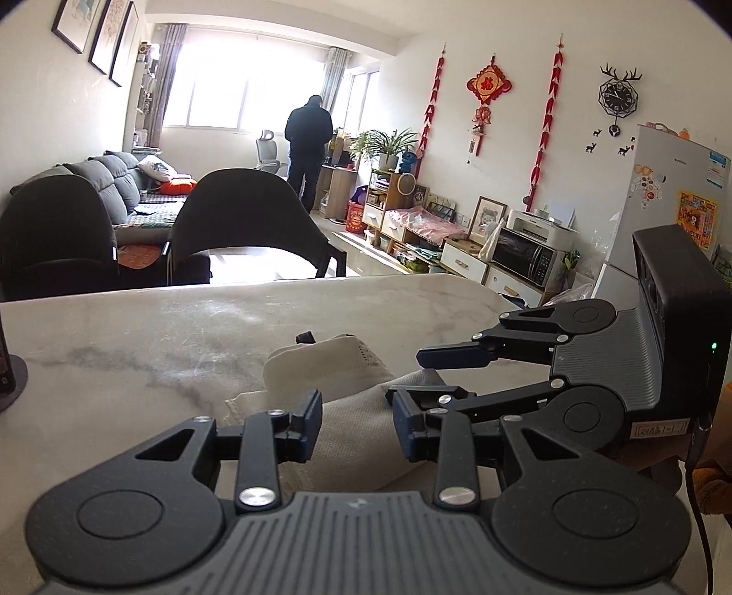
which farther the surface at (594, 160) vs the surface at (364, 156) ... the surface at (364, 156)
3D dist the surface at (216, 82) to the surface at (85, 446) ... 506 cm
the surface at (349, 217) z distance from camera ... 399 cm
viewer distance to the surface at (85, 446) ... 16 cm
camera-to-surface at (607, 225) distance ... 173 cm
